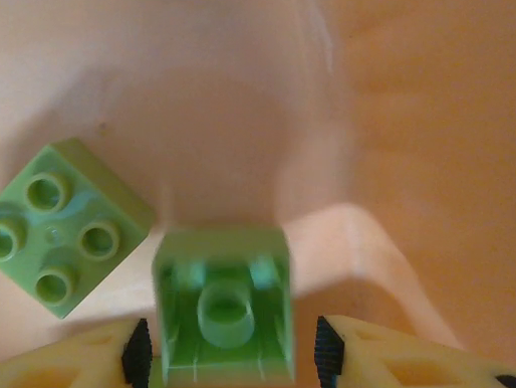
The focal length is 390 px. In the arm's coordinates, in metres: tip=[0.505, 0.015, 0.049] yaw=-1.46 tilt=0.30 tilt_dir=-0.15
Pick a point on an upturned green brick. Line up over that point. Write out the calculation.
Upturned green brick: at (224, 322)
Spot straight below the gripper: (233, 335)
Gap right in the picture ≈ -0.002 m
Gap up in the picture ≈ 0.005 m
Picture right, in the arm's axes = (cos(yaw), sin(yaw)) = (cos(-1.46), sin(-1.46)) = (0.111, -0.994)
Picture up, in the arm's axes = (-sin(yaw), cos(yaw)) = (0.994, 0.111)
Move = gap right × picture right + gap up × picture up = -0.002 × (0.111, -0.994) + 0.005 × (0.994, 0.111) = (0.005, 0.003) m
Goal = tip + move = (0.505, 0.015) + (0.005, 0.003) = (0.510, 0.018) m
Length of the move = √(0.005² + 0.003²) = 0.006 m
Lined up before the move (within 0.02 m)? 0.006 < 0.02, so yes
